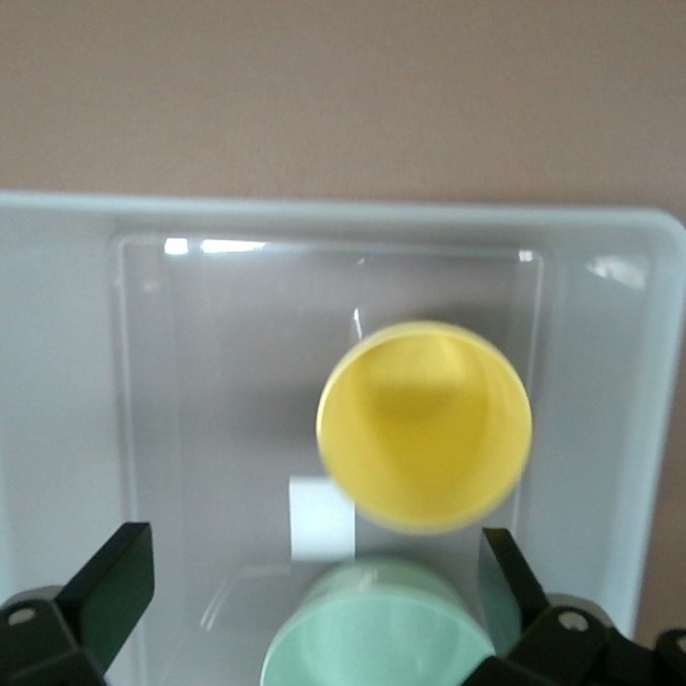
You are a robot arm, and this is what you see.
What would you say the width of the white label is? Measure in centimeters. 3.7cm
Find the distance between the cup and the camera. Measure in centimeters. 27.5cm
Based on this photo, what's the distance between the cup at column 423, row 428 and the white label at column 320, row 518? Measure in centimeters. 8.3cm
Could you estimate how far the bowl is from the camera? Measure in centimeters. 32.0cm
